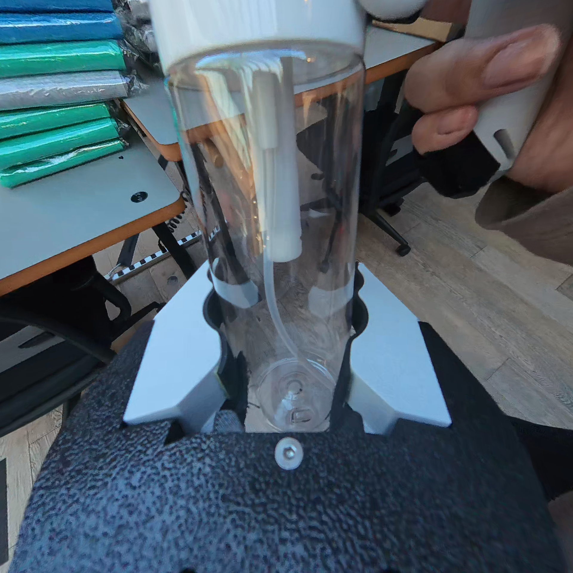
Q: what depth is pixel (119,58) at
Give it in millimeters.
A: 491 millimeters.
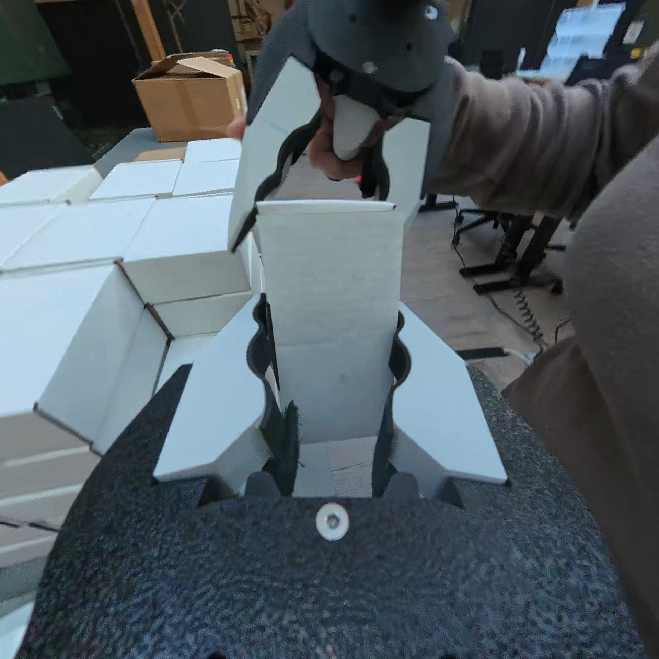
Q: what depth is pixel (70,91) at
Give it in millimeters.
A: 4193 millimeters.
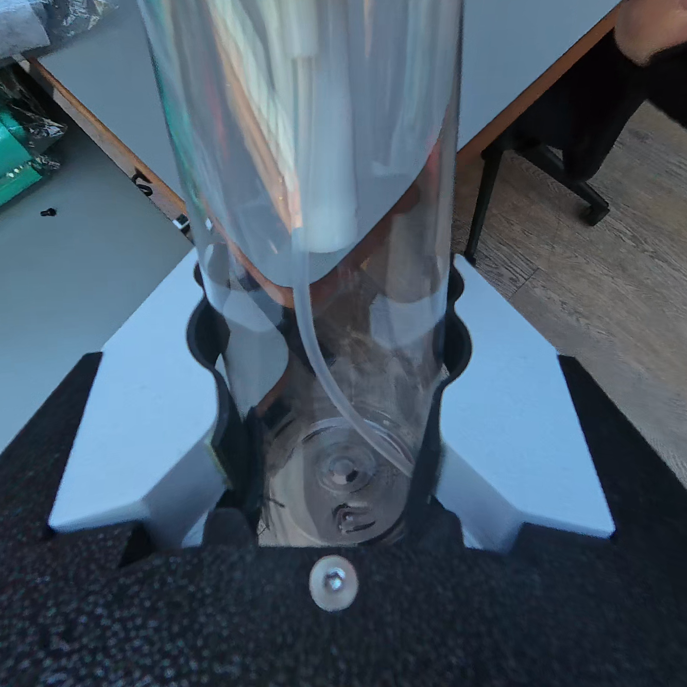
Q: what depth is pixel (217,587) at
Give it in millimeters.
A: 53 millimeters.
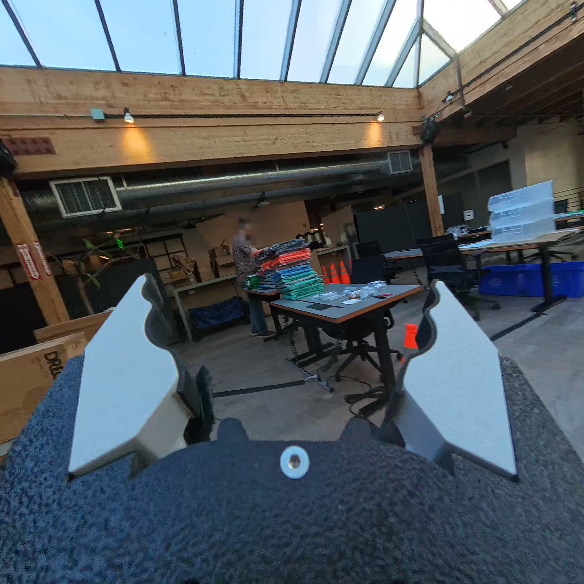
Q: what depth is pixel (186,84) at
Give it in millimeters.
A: 3618 millimeters.
